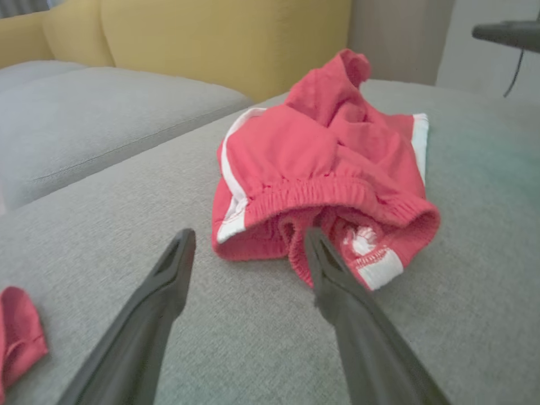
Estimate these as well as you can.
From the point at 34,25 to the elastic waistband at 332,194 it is 279.0 centimeters.
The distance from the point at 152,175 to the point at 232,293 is 18.4 centimeters.
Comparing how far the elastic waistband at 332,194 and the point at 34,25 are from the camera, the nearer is the elastic waistband at 332,194.
